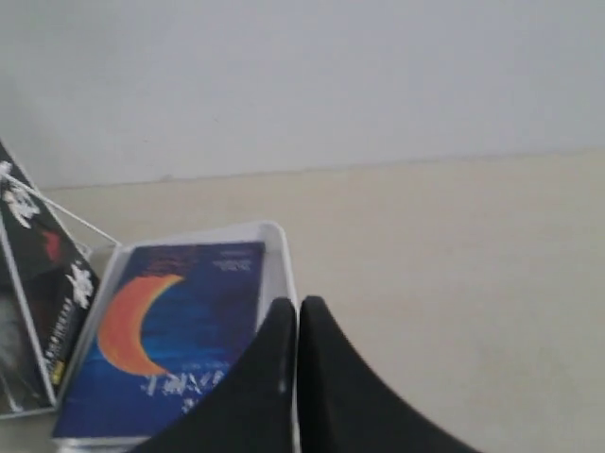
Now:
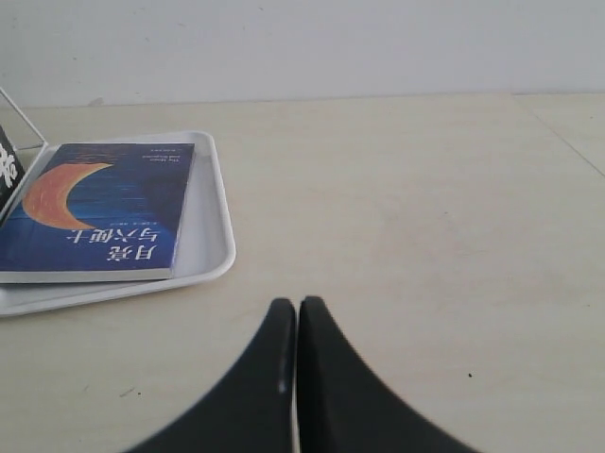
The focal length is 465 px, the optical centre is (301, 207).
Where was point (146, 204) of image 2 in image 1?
[217, 336]
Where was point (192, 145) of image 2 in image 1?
[262, 245]
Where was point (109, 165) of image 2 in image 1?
[180, 278]
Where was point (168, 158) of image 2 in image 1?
[238, 264]
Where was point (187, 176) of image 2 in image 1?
[258, 291]
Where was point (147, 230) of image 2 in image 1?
[220, 375]
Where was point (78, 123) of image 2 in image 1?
[149, 207]
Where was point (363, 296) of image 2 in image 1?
out of view
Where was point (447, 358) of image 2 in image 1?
out of view
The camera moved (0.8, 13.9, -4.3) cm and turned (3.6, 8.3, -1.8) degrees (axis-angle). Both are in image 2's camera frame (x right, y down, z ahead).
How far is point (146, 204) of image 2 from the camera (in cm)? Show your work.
In image 1: (217, 336)
Lens distortion: small
Corrected for the turn = (217, 336) rotated by (-3.6, -8.3, 1.8) degrees = (138, 370)
Parallax in y = 370 - 204 = 166 px
Pixels from centre = 370 - 207 = 163 px
Depth = (focal length * move down - pixels from centre * move ahead) / parallax = (465 * 13.9 - 163 * (-4.3)) / 166 = (6463.5 - (-700.9)) / 166 = 7164.4 / 166 = 43.2 cm
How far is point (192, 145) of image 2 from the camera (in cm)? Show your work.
In image 1: (262, 245)
Lens distortion: small
Corrected for the turn = (262, 245) rotated by (-3.6, -8.3, 1.8) degrees = (191, 274)
Parallax in y = 274 - 145 = 129 px
Pixels from centre = 274 - 207 = 67 px
Depth = (focal length * move down - pixels from centre * move ahead) / parallax = (465 * 13.9 - 67 * (-4.3)) / 129 = (6463.5 - (-288.1)) / 129 = 6751.6 / 129 = 52.3 cm
